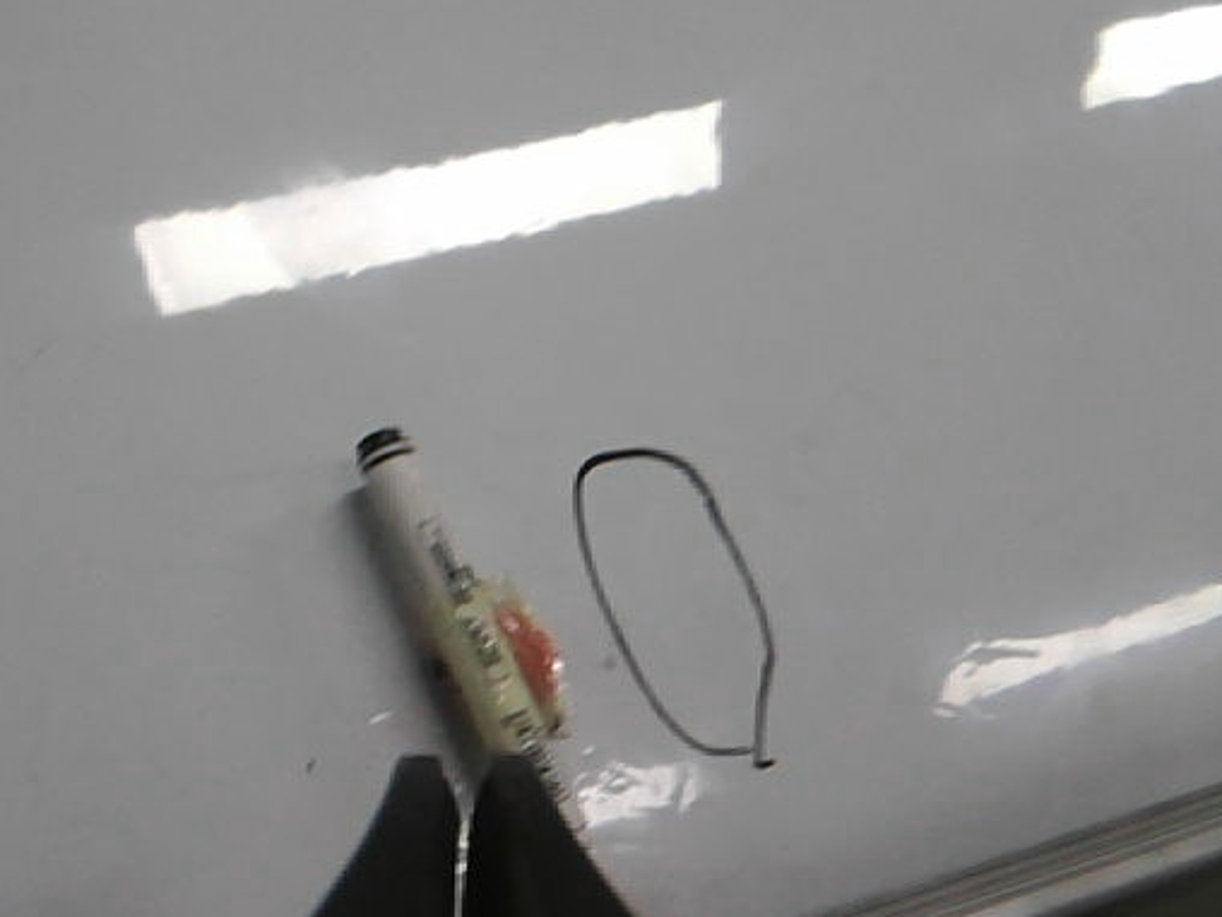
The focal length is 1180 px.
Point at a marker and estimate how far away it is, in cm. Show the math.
Position in the image: (475, 624)
Opposite edges: (361, 441), (549, 744)
Apparent span = sqrt((549 - 361)^2 + (744 - 441)^2) = 357 px
True span ≈ 9.3 cm
Depth = focal length * true span / apparent span = 1180 * 9.3 / 357 = 30.7 cm
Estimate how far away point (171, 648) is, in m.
0.296
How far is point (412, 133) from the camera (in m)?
0.357
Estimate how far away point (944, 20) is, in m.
0.411
